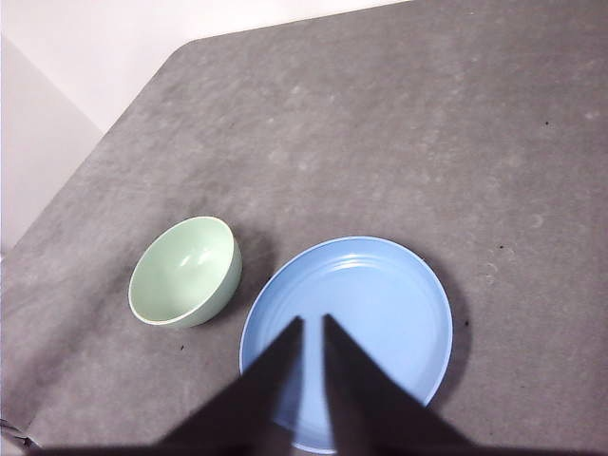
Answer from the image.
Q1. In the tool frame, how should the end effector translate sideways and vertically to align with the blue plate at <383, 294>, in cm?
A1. It's 6.8 centimetres to the right and 13.6 centimetres down.

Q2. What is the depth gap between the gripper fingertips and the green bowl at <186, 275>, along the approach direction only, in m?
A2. Estimated 0.372 metres.

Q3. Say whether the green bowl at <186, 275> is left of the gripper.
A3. Yes.

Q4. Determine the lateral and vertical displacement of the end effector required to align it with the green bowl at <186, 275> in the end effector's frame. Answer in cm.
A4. The sideways and vertical offset from the gripper's axis to the green bowl at <186, 275> is 15.6 centimetres to the left and 17.9 centimetres down.

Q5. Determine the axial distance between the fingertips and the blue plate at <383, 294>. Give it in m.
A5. About 0.253 metres, forward only.

